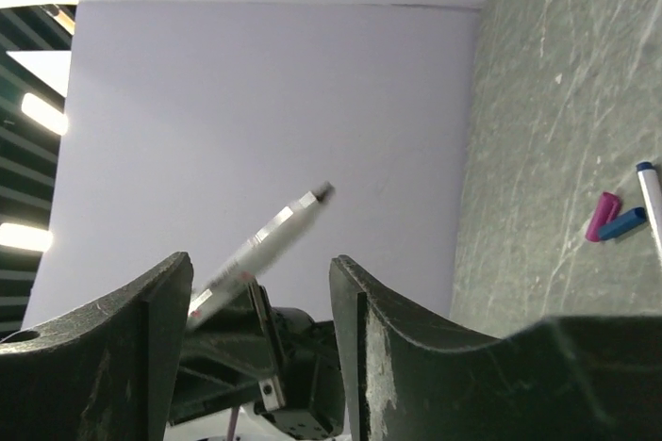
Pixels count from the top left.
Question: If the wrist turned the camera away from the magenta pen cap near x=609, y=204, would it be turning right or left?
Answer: left

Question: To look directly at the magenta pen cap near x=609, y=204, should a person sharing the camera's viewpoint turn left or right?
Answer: right

